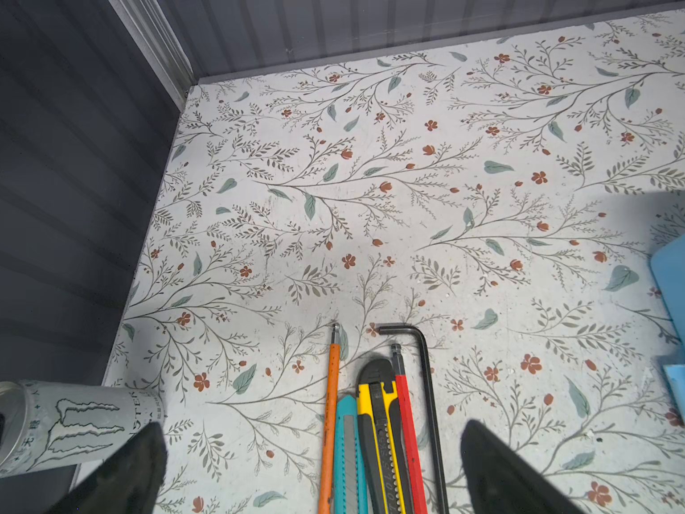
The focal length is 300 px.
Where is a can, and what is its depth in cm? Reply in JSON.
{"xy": [30, 426], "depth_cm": 19.6}
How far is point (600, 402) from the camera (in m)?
0.26
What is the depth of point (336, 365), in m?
0.30
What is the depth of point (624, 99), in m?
0.36
